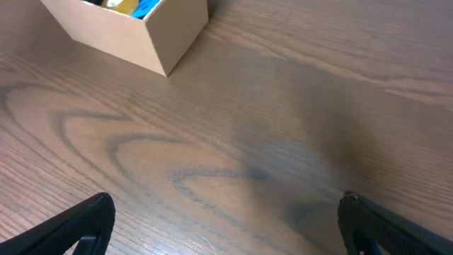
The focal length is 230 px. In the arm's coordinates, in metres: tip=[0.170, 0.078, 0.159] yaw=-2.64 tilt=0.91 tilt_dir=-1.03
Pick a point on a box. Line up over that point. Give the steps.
Box: at (150, 41)
Where the gripper would land: (231, 232)
Error right in the image ≈ -0.096 m
Error up in the image ≈ 0.204 m
Image right, in the arm's axes = (cos(yaw), sin(yaw)) = (cos(-2.64), sin(-2.64)) = (-0.877, -0.481)
Image up, in the arm's axes = (-sin(yaw), cos(yaw)) = (0.481, -0.877)
Move = error right × image right + error up × image up = -0.096 × (-0.877, -0.481) + 0.204 × (0.481, -0.877) = (0.182, -0.133) m
New position = tip + move = (0.170, 0.078) + (0.182, -0.133) = (0.352, -0.055) m
Length of the move = √(0.182² + (-0.133)²) = 0.225 m
Lined up before moving (within 0.02 m)? 0.225 ≥ 0.02, so no
